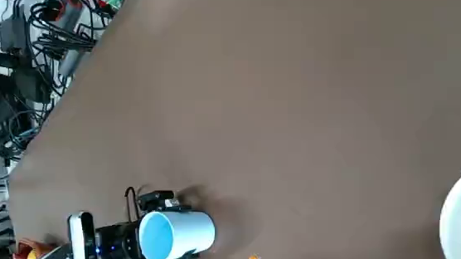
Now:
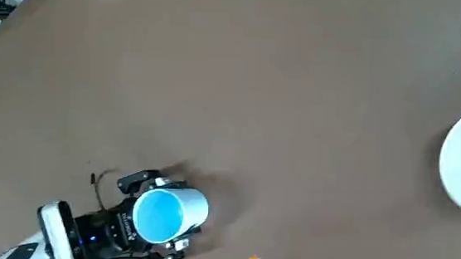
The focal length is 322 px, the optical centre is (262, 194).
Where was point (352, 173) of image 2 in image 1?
[352, 218]
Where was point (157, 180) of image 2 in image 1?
[166, 201]
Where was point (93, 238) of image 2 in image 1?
[112, 248]
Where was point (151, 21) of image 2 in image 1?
[182, 49]
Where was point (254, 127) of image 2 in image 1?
[258, 156]
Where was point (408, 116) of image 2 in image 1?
[420, 157]
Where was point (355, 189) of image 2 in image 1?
[354, 238]
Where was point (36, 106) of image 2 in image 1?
[103, 124]
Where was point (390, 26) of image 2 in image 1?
[404, 45]
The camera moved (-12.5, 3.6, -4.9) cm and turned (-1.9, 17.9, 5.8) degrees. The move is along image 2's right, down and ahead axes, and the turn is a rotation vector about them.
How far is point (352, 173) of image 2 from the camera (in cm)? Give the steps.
Match in image 1: (352, 218)
Lens distortion: small
With the camera's turn undone = (352, 218) rotated by (1.9, -17.9, -5.8) degrees = (251, 203)
Disparity in x = 251 - 352 = -101 px
Pixels from centre = 251 - 262 = -11 px
Depth = (focal length * move right - pixels from centre * move ahead) / disparity = (322 * (-12.5) - (-11) * (-4.9)) / (-101) = (-4025 - 53.9) / (-101) = -4078.9 / (-101) = 40.4 cm
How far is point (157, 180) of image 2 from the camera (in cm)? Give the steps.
Match in image 1: (166, 201)
Lens distortion: small
With the camera's turn undone = (166, 201) rotated by (1.9, -17.9, -5.8) degrees = (42, 207)
Disparity in x = 42 - 157 = -115 px
Pixels from centre = 42 - 262 = -220 px
Depth = (focal length * move right - pixels from centre * move ahead) / disparity = (322 * (-12.5) - (-220) * (-4.9)) / (-115) = (-4025 - 1078) / (-115) = -5103 / (-115) = 44.4 cm
